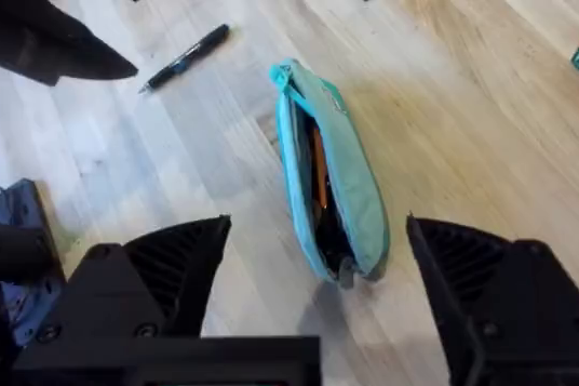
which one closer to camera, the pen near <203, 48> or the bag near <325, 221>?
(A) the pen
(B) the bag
B
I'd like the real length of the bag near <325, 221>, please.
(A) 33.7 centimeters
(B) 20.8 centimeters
B
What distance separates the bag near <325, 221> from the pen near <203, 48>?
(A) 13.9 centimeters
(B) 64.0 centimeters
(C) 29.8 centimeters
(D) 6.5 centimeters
C
